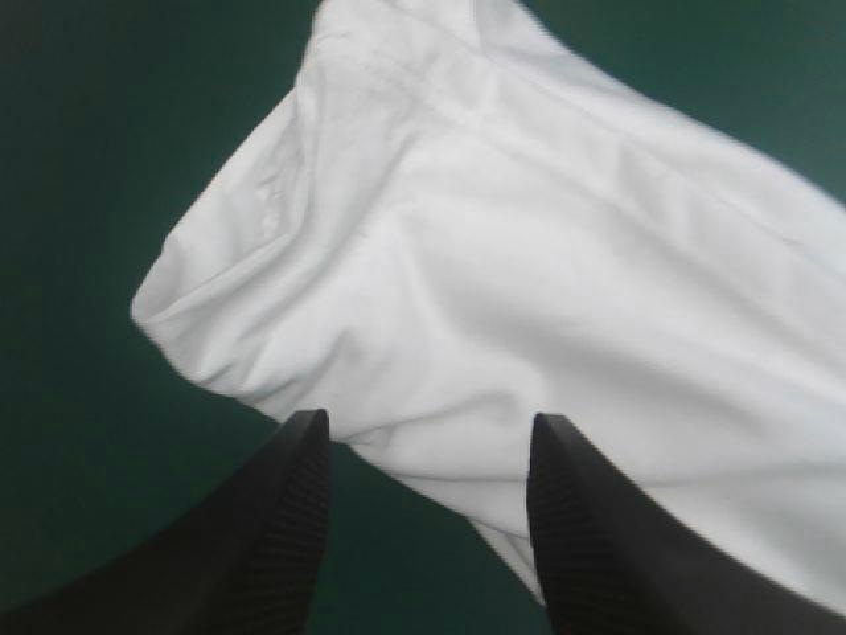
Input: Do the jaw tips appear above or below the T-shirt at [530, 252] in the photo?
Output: below
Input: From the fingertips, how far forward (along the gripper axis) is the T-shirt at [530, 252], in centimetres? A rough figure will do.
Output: 12
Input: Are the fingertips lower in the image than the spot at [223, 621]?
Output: no
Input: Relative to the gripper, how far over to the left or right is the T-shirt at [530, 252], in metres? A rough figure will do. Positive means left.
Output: -0.04
